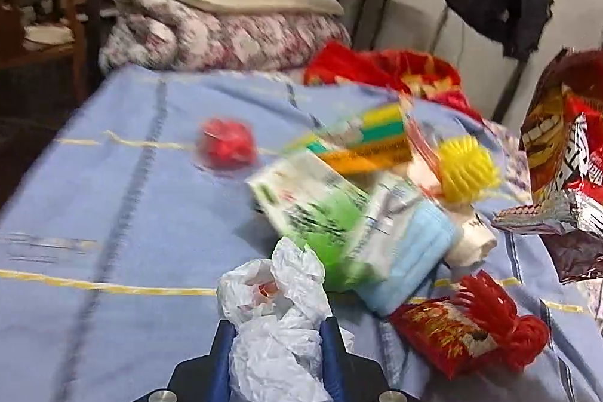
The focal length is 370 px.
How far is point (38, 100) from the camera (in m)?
1.41
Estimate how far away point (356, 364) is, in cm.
9.2
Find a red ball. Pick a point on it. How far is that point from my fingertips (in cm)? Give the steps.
Where the fingertips would meet: at (279, 334), depth ≈ 13.1 cm
Red ball: at (227, 142), depth ≈ 28.0 cm
Forward = object depth - fingertip depth = 28.0 - 13.1 = 14.9 cm
Right of the fingertips ≈ -4.1 cm
Down from the fingertips ≈ -11.0 cm
Total distance = sqrt(forward^2 + right^2 + down^2) = sqrt(14.9^2 + (-4.1)^2 + (-11.0)^2) = 19.0 cm
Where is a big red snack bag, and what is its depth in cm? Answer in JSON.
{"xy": [577, 154], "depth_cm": 10.2}
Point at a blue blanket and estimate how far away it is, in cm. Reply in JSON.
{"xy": [69, 244], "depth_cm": 21.1}
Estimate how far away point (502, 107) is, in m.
1.10
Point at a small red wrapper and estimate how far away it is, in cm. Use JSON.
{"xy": [445, 339], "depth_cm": 17.3}
